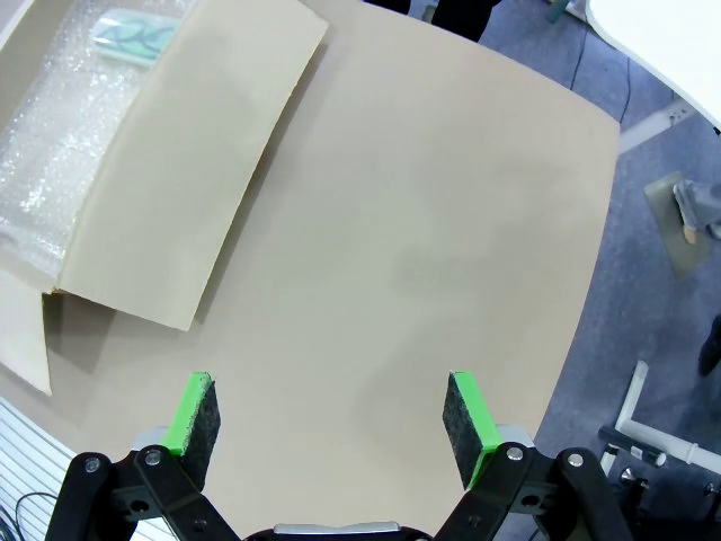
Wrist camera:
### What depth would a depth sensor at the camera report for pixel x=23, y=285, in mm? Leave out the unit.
256

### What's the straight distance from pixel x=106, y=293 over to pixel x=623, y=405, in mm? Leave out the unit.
1617

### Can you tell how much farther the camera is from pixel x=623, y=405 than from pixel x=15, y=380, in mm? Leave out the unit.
916

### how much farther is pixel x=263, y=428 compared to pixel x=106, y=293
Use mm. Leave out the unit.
74

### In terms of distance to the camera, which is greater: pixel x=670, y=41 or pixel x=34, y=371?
pixel x=670, y=41

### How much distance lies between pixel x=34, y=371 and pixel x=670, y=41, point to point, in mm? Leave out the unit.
946

